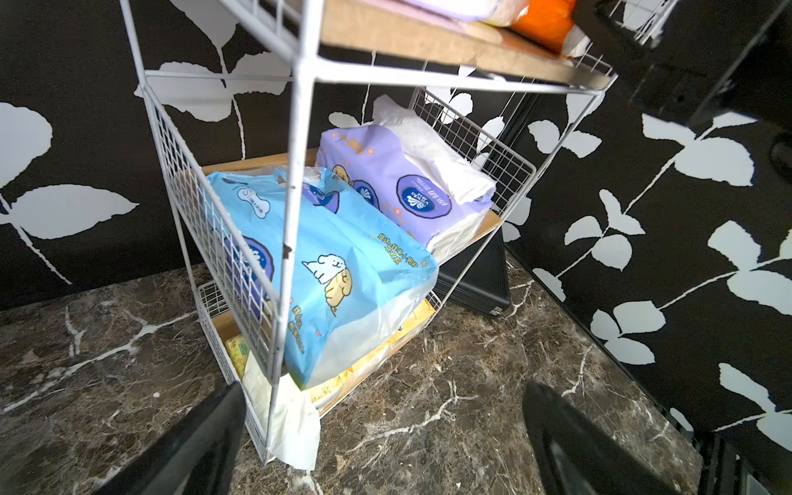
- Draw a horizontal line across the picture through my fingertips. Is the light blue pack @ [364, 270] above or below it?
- Above
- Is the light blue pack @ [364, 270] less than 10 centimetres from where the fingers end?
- Yes
